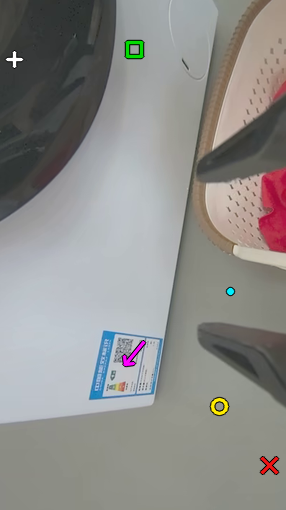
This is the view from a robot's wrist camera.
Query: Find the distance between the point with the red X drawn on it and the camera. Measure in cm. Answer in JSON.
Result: {"estimate_cm": 36.1}
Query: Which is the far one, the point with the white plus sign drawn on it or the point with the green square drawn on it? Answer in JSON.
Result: {"estimate": "point with the green square drawn on it"}
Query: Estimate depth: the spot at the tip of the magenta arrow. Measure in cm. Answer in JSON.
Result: {"estimate_cm": 42.8}
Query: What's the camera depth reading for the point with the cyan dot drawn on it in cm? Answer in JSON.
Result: {"estimate_cm": 45.0}
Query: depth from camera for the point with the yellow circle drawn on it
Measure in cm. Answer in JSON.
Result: {"estimate_cm": 41.4}
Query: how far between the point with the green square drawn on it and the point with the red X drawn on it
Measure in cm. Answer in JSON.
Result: {"estimate_cm": 48.3}
